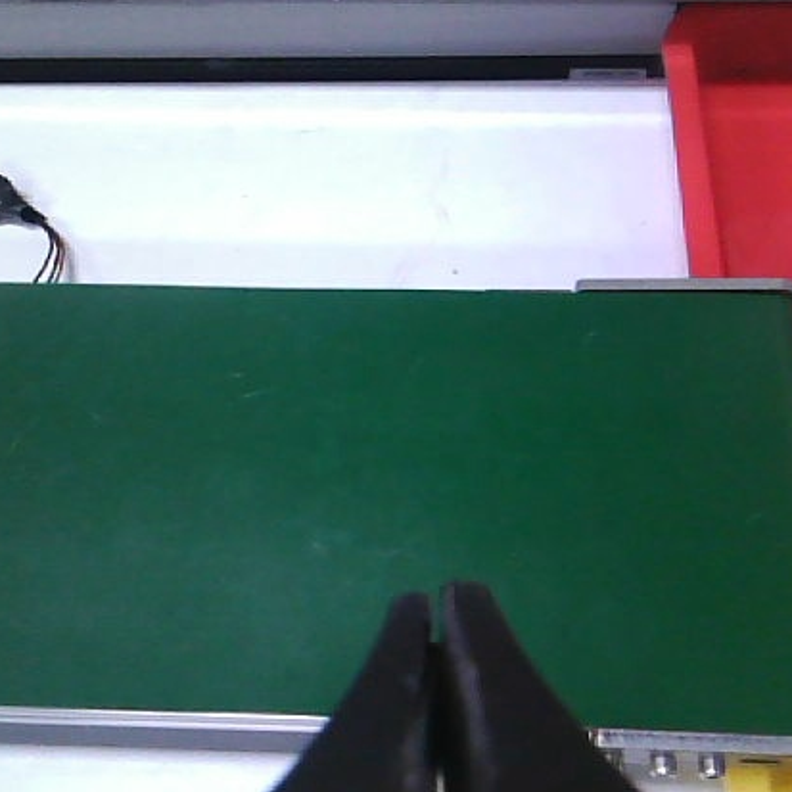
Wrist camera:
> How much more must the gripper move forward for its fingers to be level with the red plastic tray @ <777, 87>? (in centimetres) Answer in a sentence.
The approach depth from the fingertips to the red plastic tray @ <777, 87> is about 37.8 centimetres.
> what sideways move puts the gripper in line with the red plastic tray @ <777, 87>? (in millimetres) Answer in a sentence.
Relative to the jaws, the side-to-side position of the red plastic tray @ <777, 87> is 164 millimetres right.
